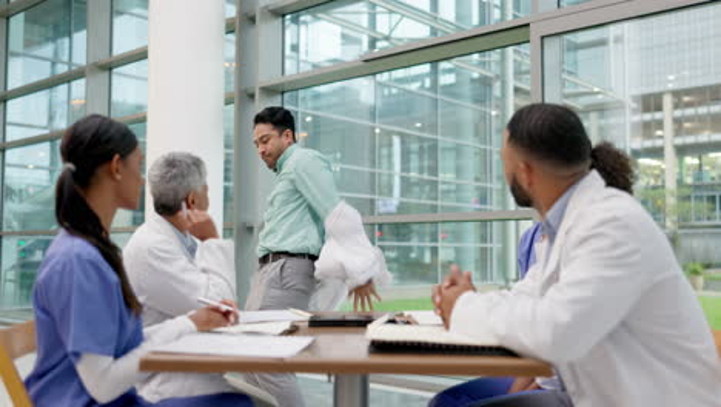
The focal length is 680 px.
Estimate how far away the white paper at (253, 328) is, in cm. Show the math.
Edge pixels: (213, 330), (293, 327)
Actual size: about 21.9 cm
Size in the image = sqrt((293 - 213)^2 + (330 - 327)^2) = 80 px
Depth = focal length * actual size / size in the image = 680 * 21.9 / 80 = 186.1 cm
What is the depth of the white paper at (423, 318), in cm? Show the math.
Edge pixels: (404, 314), (439, 316)
Actual size: about 10.3 cm
Size in the image = sqrt((439 - 404)^2 + (316 - 314)^2) = 35 px
Depth = focal length * actual size / size in the image = 680 * 10.3 / 35 = 200.1 cm
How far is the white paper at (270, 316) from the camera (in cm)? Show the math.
Edge pixels: (239, 316), (311, 314)
Actual size: about 23.0 cm
Size in the image = sqrt((311 - 239)^2 + (316 - 314)^2) = 72 px
Depth = focal length * actual size / size in the image = 680 * 23.0 / 72 = 217.2 cm
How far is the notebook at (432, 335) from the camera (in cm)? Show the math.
Edge pixels: (369, 350), (518, 354)
Actual size: about 31.1 cm
Size in the image = sqrt((518 - 369)^2 + (354 - 350)^2) = 149 px
Depth = focal length * actual size / size in the image = 680 * 31.1 / 149 = 141.9 cm
